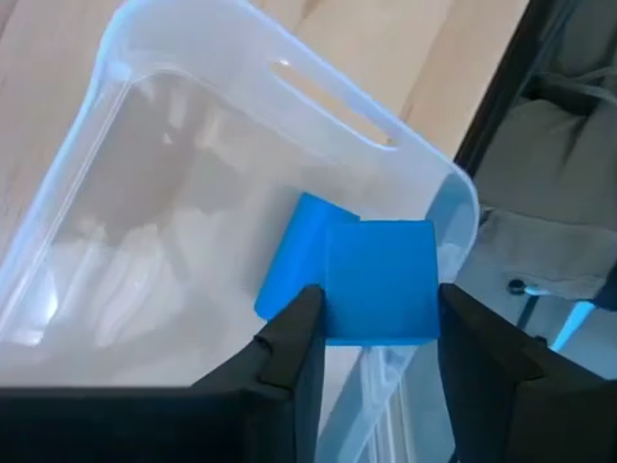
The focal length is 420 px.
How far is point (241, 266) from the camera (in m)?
0.22
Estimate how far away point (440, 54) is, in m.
0.24
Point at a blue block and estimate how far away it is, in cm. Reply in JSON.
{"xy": [375, 277], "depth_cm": 10.6}
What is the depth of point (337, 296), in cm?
10.4
